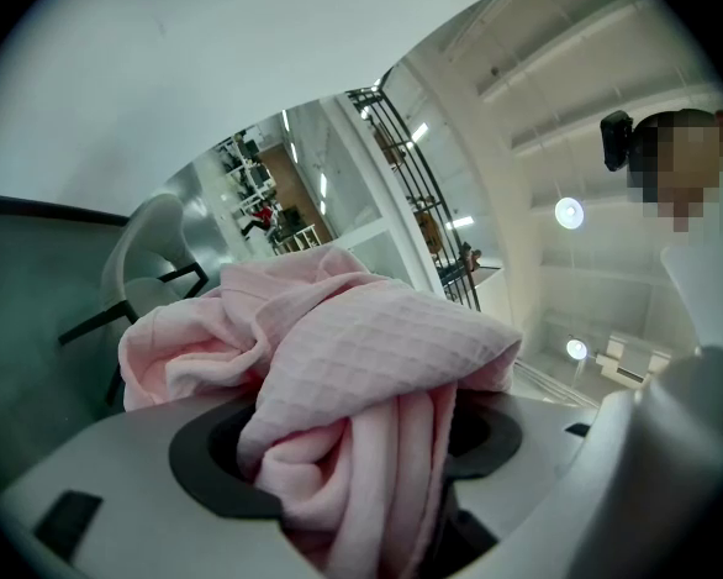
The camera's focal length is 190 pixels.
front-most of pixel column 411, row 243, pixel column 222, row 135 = Pixel column 222, row 135.
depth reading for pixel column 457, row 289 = 3.69 m.
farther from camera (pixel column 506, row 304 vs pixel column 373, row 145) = Pixel column 506, row 304.
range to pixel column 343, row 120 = 2.59 m.
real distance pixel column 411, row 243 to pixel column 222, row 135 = 2.90 m.
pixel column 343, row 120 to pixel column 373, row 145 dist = 0.74 m.
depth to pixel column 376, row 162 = 2.73 m.
